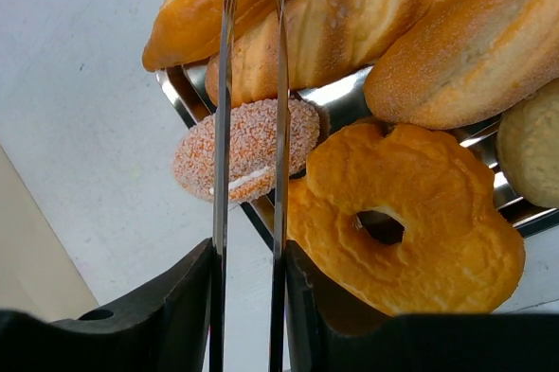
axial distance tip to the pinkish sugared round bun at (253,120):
106 millimeters
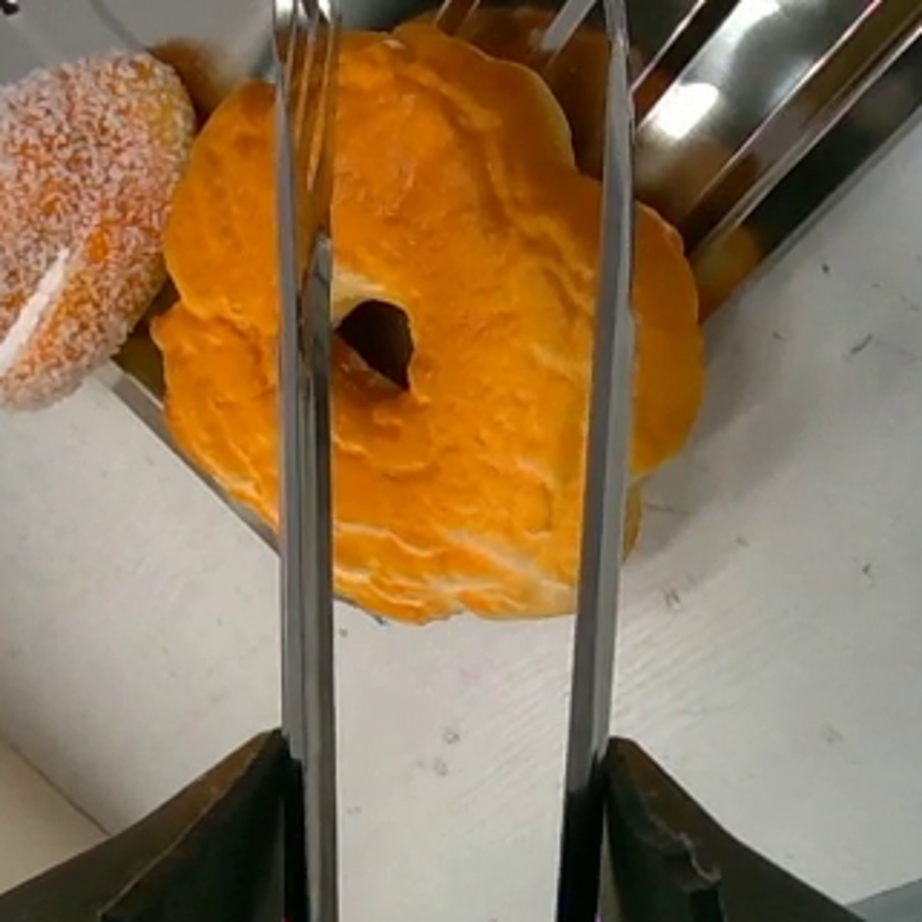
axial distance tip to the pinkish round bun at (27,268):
159 millimeters
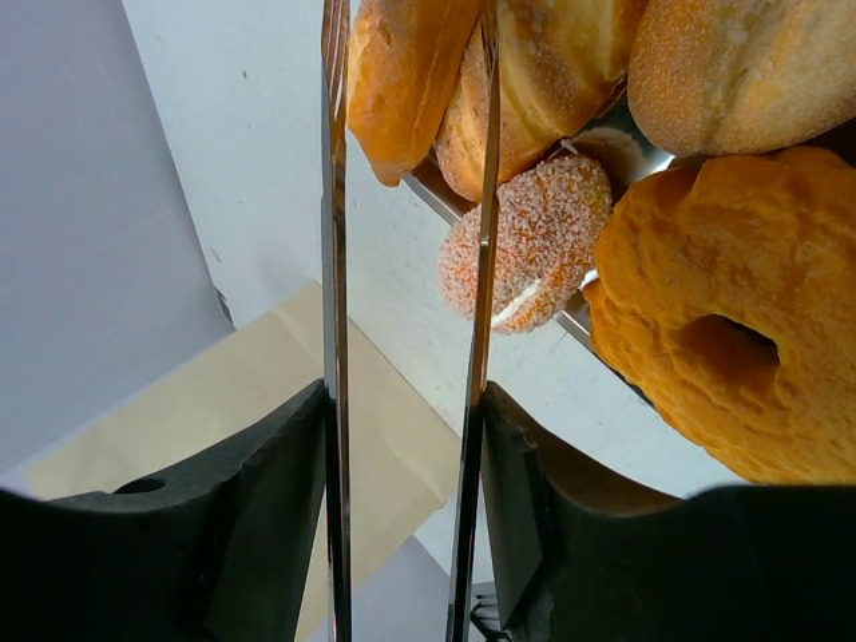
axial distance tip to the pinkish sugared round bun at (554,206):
91 millimeters
